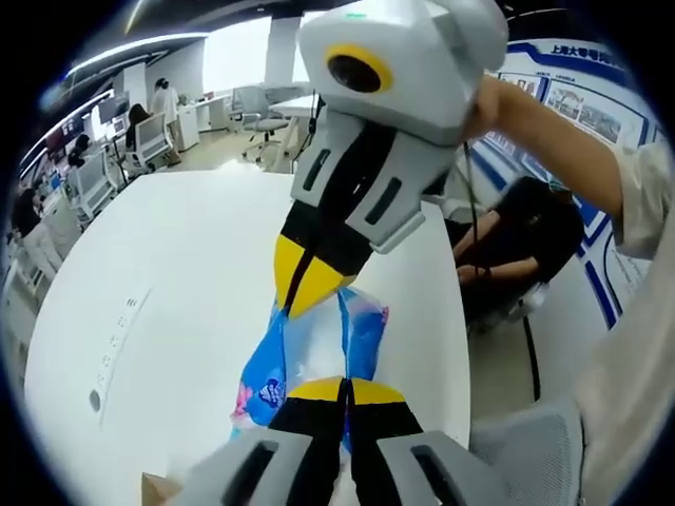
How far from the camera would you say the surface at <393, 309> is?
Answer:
About 34.4 centimeters.
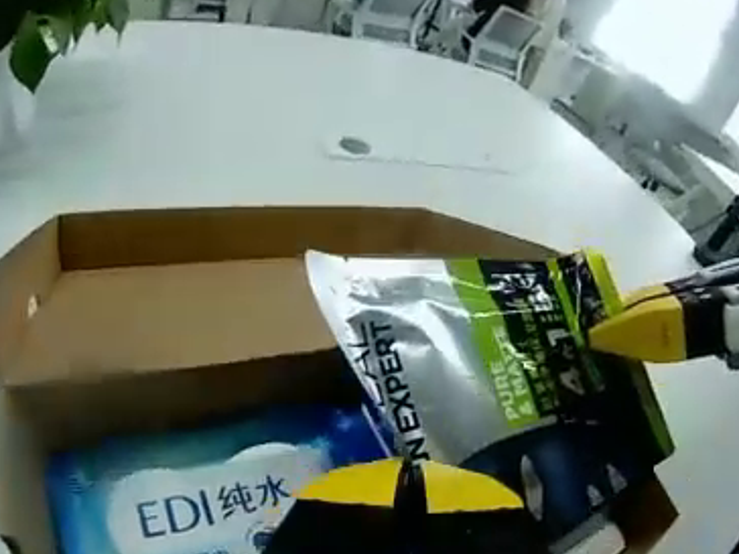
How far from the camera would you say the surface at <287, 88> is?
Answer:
About 61.0 centimeters.
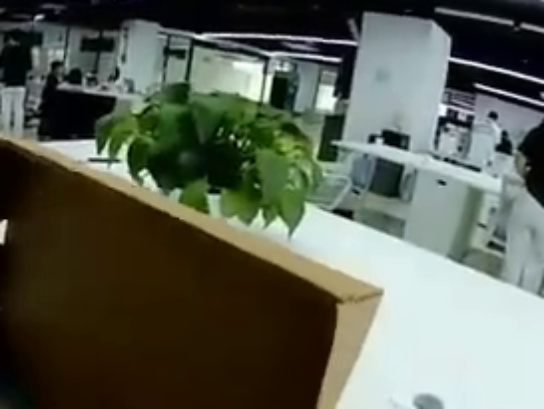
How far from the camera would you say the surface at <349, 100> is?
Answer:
About 573.2 centimeters.
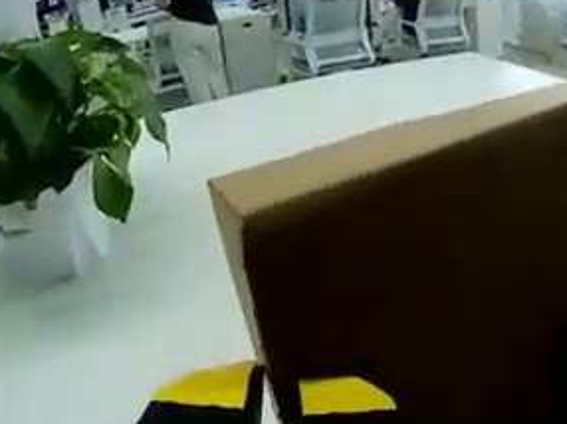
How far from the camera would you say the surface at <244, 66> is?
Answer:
About 285.1 centimeters.
